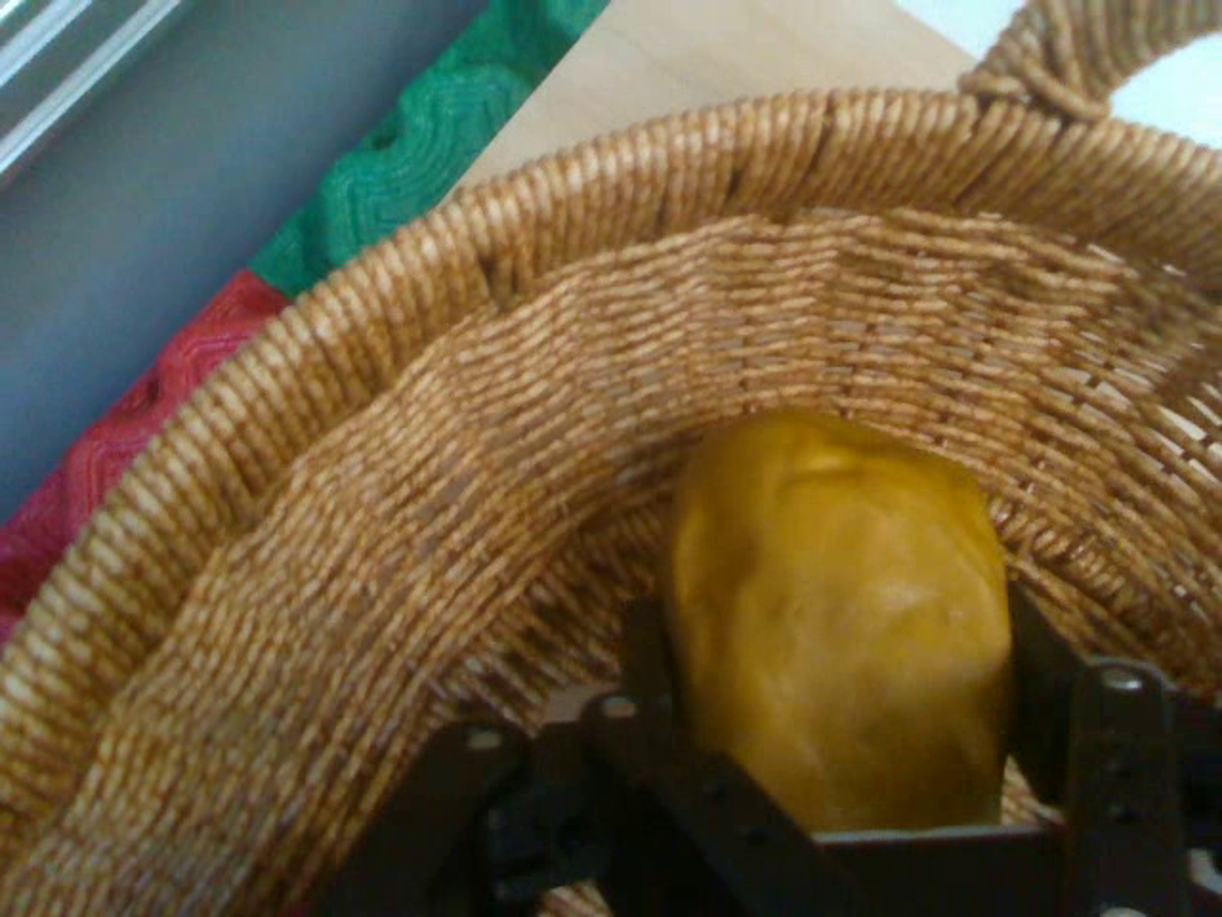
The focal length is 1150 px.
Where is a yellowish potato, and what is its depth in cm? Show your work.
Position in the image: (839, 610)
Edge pixels: (667, 619), (1009, 619)
Apparent size = 1009 - 667 = 342 px
Real size ≈ 4.7 cm
Depth = focal length * real size / apparent size = 1150 * 4.7 / 342 = 15.8 cm
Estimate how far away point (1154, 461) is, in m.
0.22
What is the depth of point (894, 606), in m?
0.15
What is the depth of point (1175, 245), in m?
0.20
